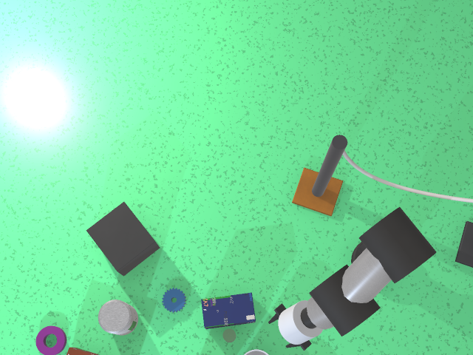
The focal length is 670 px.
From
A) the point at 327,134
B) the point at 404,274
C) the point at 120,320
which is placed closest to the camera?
the point at 404,274

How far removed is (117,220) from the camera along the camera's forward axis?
1553 mm

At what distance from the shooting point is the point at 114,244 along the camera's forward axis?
1.539 metres

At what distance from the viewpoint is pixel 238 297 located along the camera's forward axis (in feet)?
4.973

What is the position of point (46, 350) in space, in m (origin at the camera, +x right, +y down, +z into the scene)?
(-0.442, 0.401, 1.546)

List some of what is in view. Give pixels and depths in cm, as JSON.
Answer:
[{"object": "box", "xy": [228, 310], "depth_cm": 150.8}]

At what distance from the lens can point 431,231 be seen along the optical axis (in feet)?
5.356

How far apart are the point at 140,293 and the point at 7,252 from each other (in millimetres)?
346

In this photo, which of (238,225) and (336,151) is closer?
(336,151)

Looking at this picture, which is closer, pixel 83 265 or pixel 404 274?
pixel 404 274

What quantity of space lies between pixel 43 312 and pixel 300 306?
0.672m

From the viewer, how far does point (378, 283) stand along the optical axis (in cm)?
109.8

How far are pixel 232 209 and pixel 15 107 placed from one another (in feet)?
2.054

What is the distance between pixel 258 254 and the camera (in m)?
1.621

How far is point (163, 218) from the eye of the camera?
5.401 ft

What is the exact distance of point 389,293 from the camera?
1.594m

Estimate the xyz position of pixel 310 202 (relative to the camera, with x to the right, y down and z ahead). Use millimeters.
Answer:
(181, 61, 1639)

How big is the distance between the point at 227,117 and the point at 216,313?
19.90 inches
